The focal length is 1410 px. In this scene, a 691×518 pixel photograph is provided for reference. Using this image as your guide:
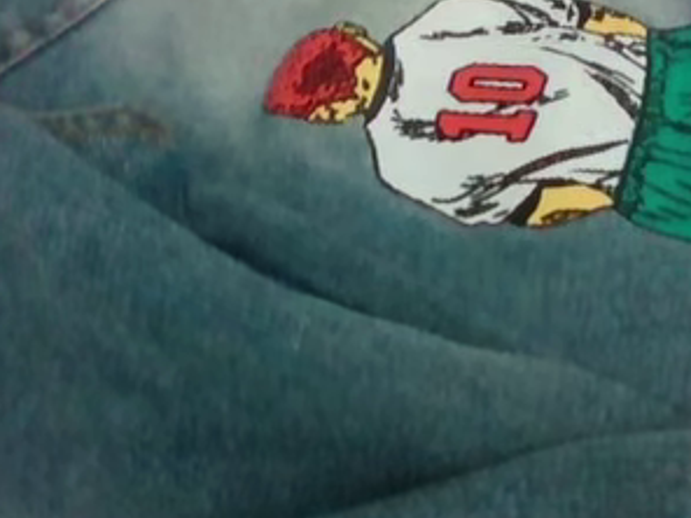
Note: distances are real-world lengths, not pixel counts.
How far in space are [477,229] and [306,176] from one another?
0.125 ft

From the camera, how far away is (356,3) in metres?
0.302

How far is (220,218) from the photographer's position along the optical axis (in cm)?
28.1

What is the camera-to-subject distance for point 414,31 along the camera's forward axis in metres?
0.296

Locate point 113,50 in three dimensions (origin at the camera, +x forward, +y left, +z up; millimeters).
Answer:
(311, 50, 45)

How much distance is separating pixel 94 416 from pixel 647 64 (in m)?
0.127

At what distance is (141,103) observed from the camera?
302 millimetres

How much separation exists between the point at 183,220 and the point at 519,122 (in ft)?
0.227

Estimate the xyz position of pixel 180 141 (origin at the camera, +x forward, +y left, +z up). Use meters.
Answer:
(0.294, 0.034, 0.024)

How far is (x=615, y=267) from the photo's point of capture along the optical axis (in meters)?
0.259

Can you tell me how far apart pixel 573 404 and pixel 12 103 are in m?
0.143

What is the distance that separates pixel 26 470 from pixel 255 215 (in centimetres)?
6.4

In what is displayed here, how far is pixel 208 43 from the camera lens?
0.307 meters

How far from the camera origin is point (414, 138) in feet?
0.930

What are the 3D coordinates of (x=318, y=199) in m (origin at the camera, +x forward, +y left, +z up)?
(0.281, 0.005, 0.012)

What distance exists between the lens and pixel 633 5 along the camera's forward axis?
28.7cm

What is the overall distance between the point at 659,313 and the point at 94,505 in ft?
0.348

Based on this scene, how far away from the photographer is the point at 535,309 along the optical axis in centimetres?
25.8
